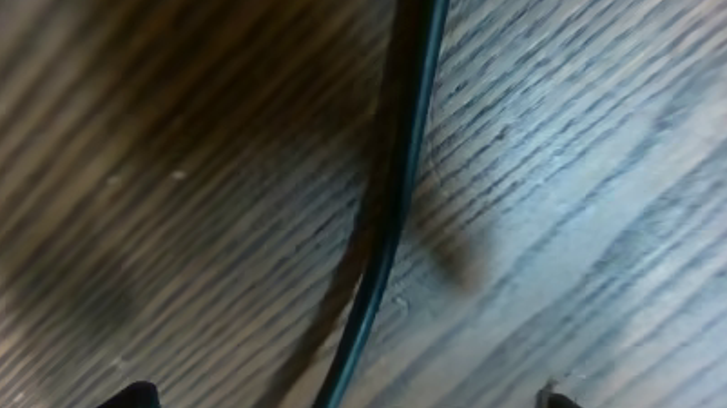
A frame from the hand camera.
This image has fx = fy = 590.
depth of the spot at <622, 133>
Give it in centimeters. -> 9.5
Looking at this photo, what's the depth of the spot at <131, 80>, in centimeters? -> 8.4
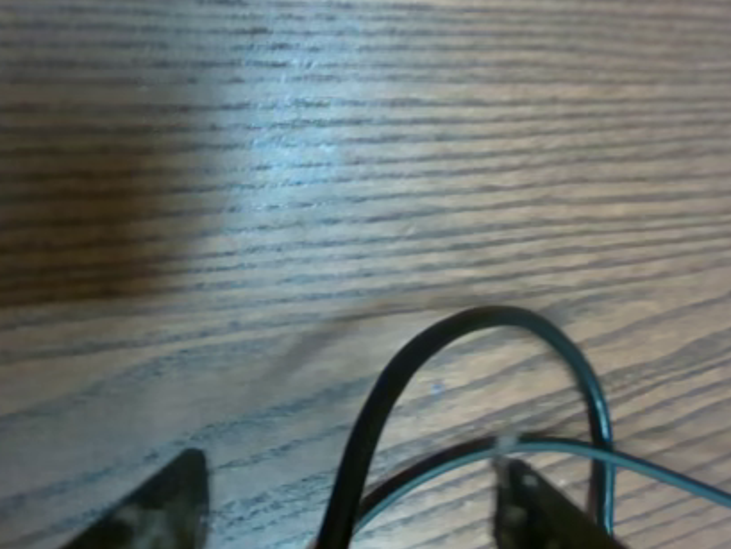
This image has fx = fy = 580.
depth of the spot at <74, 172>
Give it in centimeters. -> 11.7
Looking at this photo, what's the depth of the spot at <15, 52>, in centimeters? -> 11.0
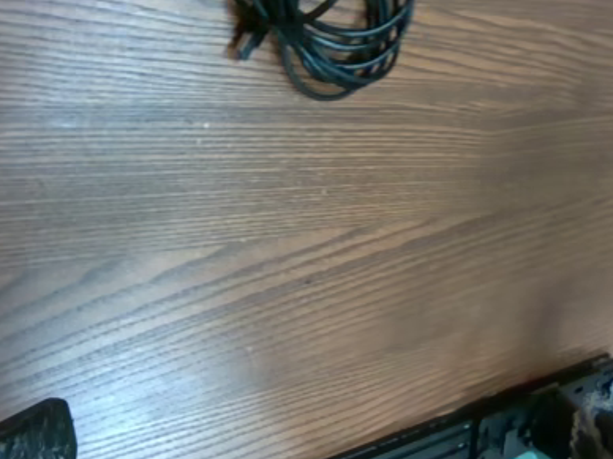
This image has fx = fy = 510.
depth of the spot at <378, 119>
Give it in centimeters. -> 38.3
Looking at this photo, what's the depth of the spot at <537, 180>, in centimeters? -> 48.1
